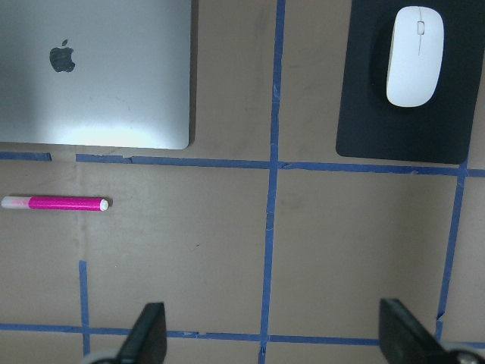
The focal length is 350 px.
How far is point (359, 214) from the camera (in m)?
0.454
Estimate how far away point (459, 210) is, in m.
0.452
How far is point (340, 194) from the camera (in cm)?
45.0
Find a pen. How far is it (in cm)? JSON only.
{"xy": [55, 203], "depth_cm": 44.4}
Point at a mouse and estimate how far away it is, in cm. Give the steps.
Pixel: (414, 55)
Edge pixels: (389, 54), (442, 60)
Span in the image = √((442 − 389)² + (60 − 54)²) = 53 px
Actual span ≈ 6.1 cm
Depth = focal length × actual span / span in the image = 350 × 6.1 / 53 = 40.3 cm
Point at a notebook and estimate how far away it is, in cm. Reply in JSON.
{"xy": [99, 68], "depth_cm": 41.9}
